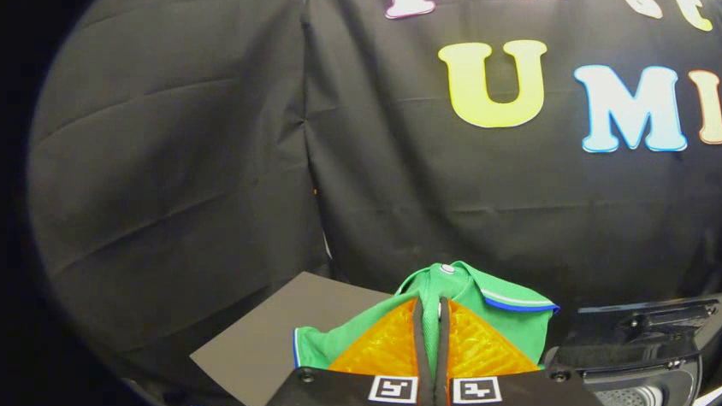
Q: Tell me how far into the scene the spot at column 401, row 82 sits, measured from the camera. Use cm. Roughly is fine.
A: Approximately 77 centimetres
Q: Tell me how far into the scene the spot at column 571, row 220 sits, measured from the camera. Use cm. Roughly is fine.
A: Approximately 64 centimetres
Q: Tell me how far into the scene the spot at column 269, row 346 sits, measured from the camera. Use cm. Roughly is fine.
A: Approximately 33 centimetres
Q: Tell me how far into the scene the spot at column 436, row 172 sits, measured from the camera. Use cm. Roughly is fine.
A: Approximately 82 centimetres
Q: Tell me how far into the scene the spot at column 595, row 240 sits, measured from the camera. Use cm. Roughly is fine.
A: Approximately 61 centimetres
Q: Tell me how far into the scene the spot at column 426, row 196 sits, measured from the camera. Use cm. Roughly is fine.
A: Approximately 86 centimetres
